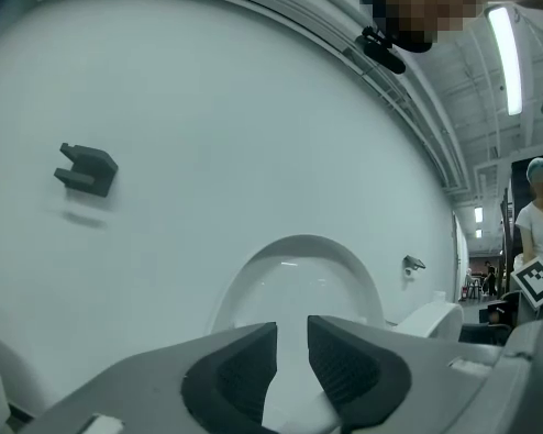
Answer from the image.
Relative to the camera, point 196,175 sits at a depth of 0.49 meters.
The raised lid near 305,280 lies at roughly 0.28 meters from the camera.
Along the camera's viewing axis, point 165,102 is 0.48 meters out.
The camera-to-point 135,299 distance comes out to 0.35 meters.
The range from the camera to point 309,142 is 0.72 meters.
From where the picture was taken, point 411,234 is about 1.06 meters away.
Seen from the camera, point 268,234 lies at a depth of 0.55 meters.
